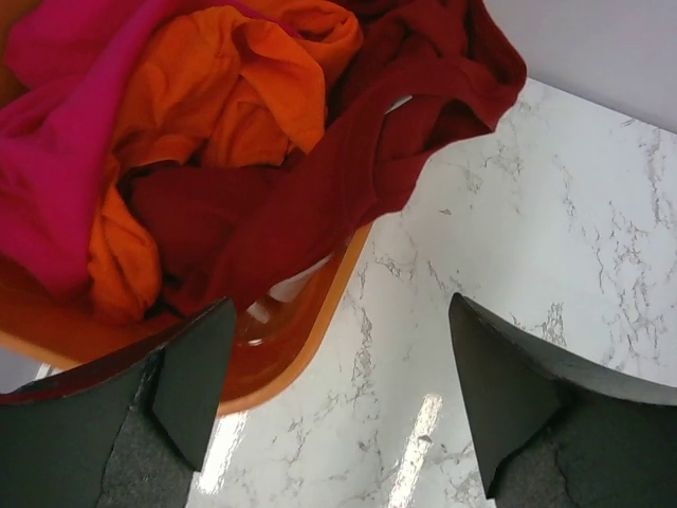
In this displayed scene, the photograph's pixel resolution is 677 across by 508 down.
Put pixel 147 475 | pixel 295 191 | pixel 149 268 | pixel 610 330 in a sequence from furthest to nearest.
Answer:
pixel 610 330 > pixel 149 268 > pixel 295 191 > pixel 147 475

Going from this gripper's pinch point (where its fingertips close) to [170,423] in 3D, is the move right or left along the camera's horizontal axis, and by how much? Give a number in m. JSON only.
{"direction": "left", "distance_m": 0.038}

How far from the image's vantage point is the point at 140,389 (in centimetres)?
8.1

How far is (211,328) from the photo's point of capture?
123 mm

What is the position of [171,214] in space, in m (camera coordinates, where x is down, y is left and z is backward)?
(-0.029, 0.119, -0.286)

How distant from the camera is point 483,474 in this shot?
11.4 centimetres

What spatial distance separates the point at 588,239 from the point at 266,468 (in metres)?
0.403

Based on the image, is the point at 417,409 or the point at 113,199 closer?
the point at 113,199

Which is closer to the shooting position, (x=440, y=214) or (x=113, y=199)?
(x=113, y=199)

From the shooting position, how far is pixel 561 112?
0.443 m

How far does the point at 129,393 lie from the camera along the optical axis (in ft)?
0.253

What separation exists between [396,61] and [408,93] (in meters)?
0.059

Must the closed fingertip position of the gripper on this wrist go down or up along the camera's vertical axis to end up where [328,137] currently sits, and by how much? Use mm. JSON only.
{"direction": "up", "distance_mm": 88}

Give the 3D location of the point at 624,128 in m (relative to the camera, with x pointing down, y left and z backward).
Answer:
(-0.138, -0.304, -0.444)

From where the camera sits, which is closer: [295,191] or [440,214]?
[295,191]

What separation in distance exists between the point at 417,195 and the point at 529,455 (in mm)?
361

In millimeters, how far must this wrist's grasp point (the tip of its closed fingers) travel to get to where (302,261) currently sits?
127

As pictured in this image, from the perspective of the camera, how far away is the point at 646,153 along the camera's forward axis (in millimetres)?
443

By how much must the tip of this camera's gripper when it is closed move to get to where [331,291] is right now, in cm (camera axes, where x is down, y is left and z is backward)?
(0.3, 0.6, -10.0)

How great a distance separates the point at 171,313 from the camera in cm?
34.3

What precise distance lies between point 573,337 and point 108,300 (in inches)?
16.98

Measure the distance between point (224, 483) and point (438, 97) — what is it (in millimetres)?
389

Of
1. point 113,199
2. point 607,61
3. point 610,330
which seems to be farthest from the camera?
point 610,330

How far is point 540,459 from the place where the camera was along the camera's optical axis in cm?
8.0

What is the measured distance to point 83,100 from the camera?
0.258 m

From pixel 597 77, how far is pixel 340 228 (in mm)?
349

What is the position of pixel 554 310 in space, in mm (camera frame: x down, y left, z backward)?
(57, -217, -425)
